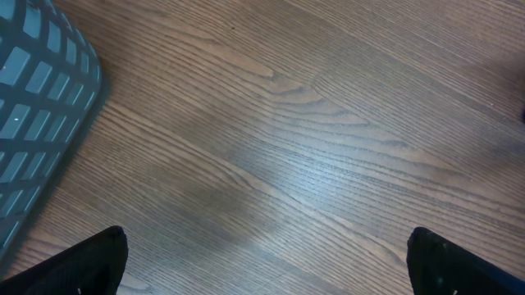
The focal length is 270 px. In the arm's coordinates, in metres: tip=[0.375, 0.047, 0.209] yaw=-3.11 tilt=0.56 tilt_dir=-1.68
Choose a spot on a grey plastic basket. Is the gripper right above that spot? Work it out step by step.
Grey plastic basket: at (53, 83)
Going straight down, the gripper lands at: (247, 196)
Gap right in the image ≈ -0.151 m
Gap up in the image ≈ 0.093 m
Image right, in the arm's axes = (cos(yaw), sin(yaw)) = (cos(-3.11), sin(-3.11)) = (-1.000, -0.032)
Image up, in the arm's axes = (-sin(yaw), cos(yaw)) = (0.032, -1.000)
Move = gap right · image right + gap up · image up = -0.151 · (-1.000, -0.032) + 0.093 · (0.032, -1.000) = (0.154, -0.088) m
Target = tip + move = (0.375, 0.047) + (0.154, -0.088) = (0.529, -0.041) m
Length of the move = √(0.154² + (-0.088)²) = 0.177 m
Lined up (within 0.02 m)? 0.177 ≥ 0.02, so no
